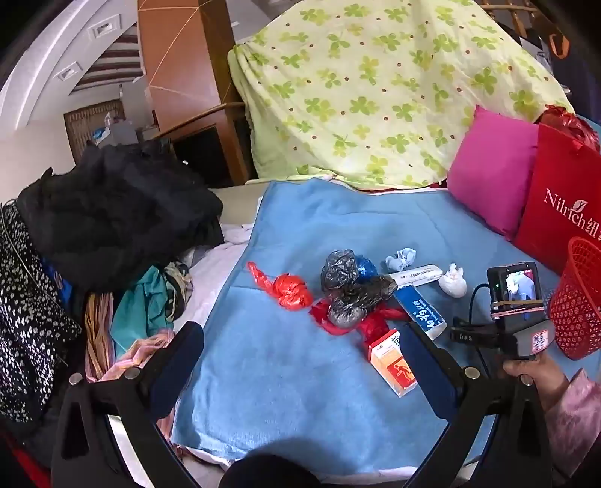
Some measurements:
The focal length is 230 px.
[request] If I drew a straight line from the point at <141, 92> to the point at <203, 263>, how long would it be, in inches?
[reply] ~175.3 inches
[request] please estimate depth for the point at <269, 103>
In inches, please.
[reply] ~32.9 inches
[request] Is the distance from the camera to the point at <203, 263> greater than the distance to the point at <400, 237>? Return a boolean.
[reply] true
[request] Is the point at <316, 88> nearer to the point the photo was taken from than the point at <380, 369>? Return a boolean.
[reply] false
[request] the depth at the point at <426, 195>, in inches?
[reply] ~27.6 inches
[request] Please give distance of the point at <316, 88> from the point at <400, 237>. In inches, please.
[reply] ~31.0 inches
